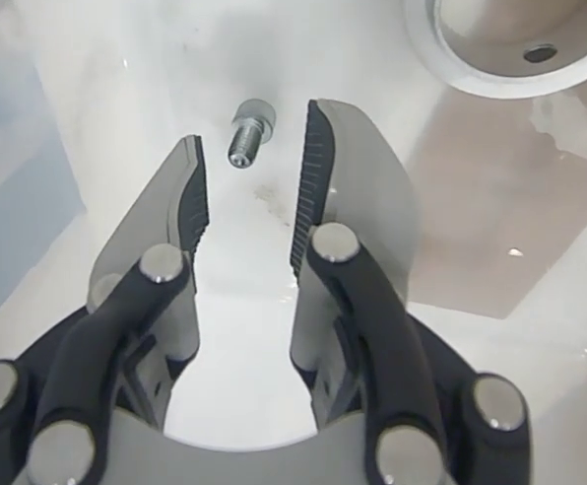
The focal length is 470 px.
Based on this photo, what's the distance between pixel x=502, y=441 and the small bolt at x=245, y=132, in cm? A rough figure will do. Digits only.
9
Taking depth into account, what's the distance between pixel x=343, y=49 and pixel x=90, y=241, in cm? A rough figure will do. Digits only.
14
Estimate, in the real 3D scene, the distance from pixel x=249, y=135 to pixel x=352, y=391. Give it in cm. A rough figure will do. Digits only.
8
